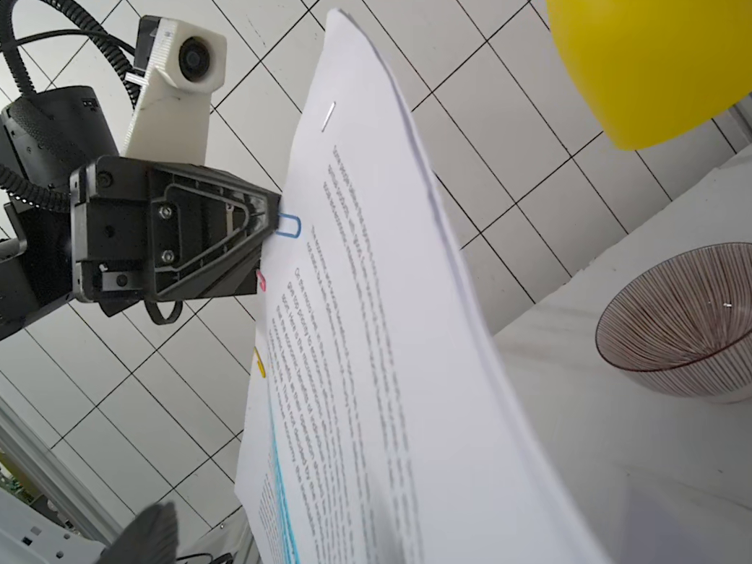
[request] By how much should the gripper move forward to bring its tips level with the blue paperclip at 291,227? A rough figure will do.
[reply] 12 centimetres
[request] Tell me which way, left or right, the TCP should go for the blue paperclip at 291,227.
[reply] left
